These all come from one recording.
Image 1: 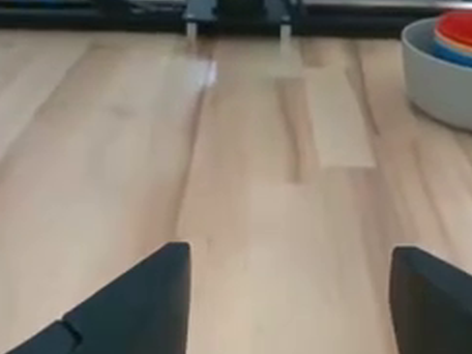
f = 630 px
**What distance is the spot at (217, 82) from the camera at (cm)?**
Roughly 59.8cm.

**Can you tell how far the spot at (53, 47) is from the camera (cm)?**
Roughly 68.4cm.

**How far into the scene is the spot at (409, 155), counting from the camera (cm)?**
Roughly 47.4cm.

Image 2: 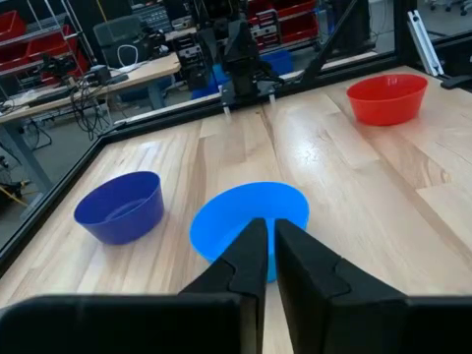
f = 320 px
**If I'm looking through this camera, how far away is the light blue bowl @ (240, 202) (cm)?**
Roughly 36.8cm.

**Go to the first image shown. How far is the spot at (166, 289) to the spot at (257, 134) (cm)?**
Roughly 42.2cm.

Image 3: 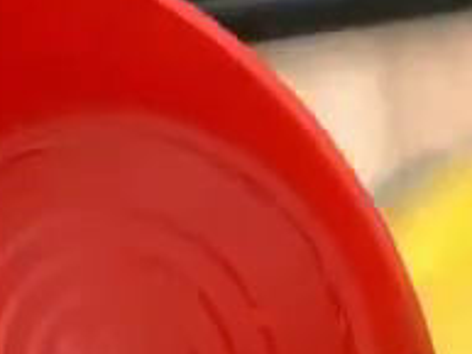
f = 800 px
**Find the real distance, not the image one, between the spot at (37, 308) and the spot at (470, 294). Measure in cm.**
Roughly 12.2cm.

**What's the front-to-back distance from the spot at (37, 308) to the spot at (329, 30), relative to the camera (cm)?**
Roughly 19.8cm.

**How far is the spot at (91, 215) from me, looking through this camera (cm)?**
Roughly 13.5cm.

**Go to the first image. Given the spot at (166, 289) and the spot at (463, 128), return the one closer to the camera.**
The spot at (166, 289).

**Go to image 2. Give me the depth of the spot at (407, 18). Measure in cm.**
Roughly 65.7cm.

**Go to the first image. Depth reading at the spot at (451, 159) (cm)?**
Roughly 46.9cm.

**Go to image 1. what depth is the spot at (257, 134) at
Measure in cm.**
Roughly 50.3cm.

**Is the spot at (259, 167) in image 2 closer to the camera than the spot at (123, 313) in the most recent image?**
Nope.

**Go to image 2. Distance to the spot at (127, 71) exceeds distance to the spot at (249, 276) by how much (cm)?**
Roughly 225.3cm.

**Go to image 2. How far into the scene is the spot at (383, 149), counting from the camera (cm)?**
Roughly 44.7cm.

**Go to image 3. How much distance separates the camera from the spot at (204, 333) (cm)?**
Roughly 13.1cm.

